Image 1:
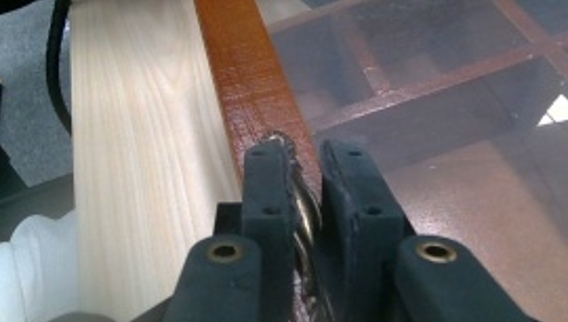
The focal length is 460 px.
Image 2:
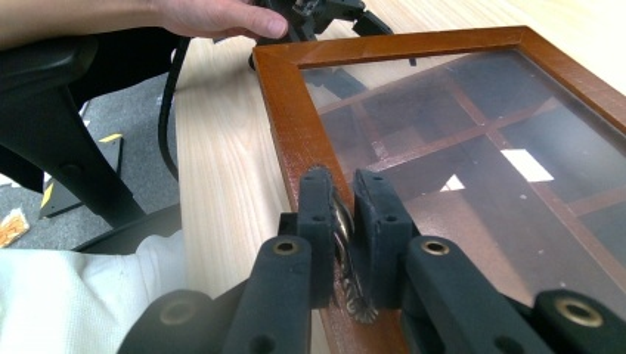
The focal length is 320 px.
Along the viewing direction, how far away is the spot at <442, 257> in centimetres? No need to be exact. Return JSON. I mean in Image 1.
{"answer_cm": 7}
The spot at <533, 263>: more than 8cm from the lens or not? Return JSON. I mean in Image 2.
{"answer": true}
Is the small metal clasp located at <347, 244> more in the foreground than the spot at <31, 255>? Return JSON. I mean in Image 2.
{"answer": true}
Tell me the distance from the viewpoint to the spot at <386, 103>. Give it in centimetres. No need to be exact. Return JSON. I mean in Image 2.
{"answer_cm": 21}
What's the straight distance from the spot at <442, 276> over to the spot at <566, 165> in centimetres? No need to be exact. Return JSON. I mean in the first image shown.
{"answer_cm": 13}
